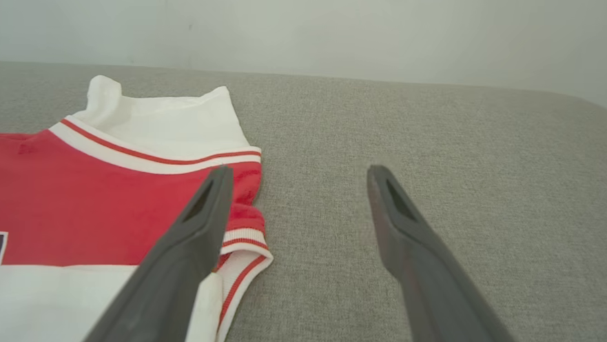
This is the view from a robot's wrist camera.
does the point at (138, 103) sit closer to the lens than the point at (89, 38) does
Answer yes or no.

Yes.

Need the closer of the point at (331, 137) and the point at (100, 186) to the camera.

The point at (100, 186).

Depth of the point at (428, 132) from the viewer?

28.3 cm.

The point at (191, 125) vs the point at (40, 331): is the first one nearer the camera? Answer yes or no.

No.

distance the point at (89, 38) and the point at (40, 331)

53.7 cm.

